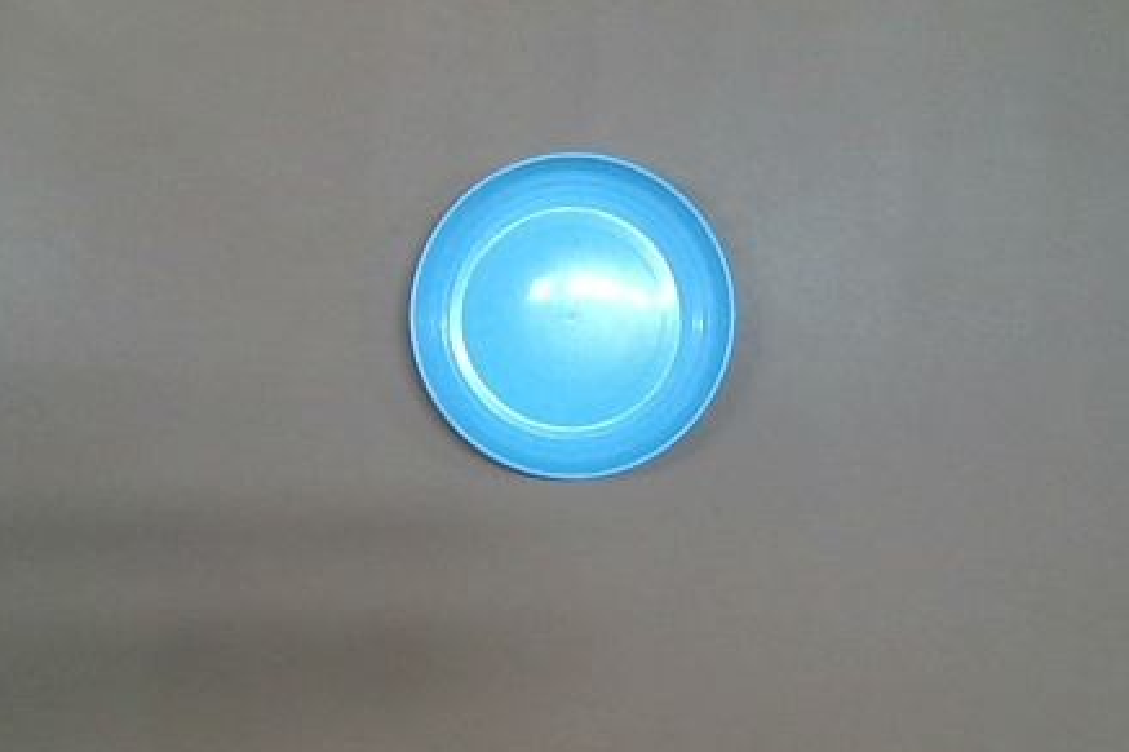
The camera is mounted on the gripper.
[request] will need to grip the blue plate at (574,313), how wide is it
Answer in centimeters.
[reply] That'd be about 19.8 centimeters.
